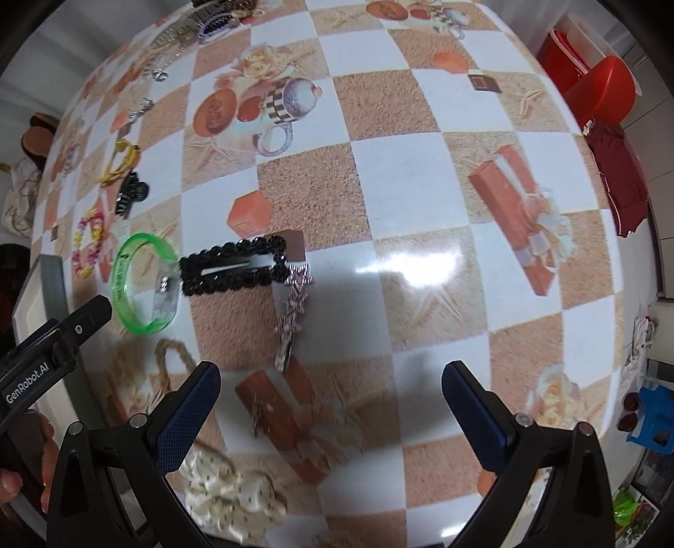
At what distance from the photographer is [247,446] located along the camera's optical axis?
150 mm

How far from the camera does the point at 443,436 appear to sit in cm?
13.7

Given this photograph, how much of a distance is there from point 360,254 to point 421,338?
0.059 metres

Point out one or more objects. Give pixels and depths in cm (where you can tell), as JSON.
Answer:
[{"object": "black beaded hair clip", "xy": [235, 269], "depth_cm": 15.5}, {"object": "green bangle", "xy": [142, 284]}, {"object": "silver rhinestone clip", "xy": [292, 314], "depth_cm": 15.2}, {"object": "cream polka-dot scrunchie", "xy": [228, 493], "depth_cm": 12.7}, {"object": "red chair", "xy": [602, 86]}]

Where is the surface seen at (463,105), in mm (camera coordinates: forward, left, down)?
(146, -92, -123)

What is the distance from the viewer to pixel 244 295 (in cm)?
15.6

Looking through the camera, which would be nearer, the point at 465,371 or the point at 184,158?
the point at 465,371

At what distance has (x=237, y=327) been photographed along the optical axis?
155 millimetres

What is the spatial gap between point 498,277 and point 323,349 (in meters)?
0.115

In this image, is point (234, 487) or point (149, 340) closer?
point (234, 487)

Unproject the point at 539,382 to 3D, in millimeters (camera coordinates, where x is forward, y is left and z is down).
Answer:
(130, -140, 71)

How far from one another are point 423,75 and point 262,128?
128 mm

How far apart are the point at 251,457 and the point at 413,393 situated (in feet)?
0.405

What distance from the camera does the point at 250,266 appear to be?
15.5 centimetres

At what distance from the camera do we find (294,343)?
15.1cm

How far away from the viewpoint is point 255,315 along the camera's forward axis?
0.506 feet

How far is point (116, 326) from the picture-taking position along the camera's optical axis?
16.8 cm
